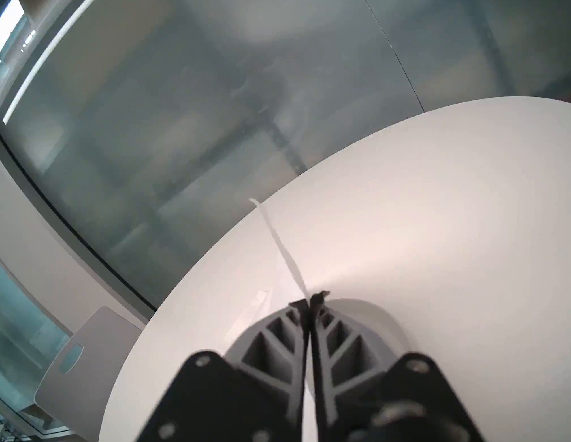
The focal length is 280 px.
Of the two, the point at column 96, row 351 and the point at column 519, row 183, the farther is the point at column 96, row 351.
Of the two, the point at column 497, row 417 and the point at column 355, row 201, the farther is the point at column 355, row 201.
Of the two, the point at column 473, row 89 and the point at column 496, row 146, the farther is the point at column 473, row 89.
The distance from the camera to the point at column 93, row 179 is 40 inches.
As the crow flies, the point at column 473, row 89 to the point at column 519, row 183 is 29 inches.
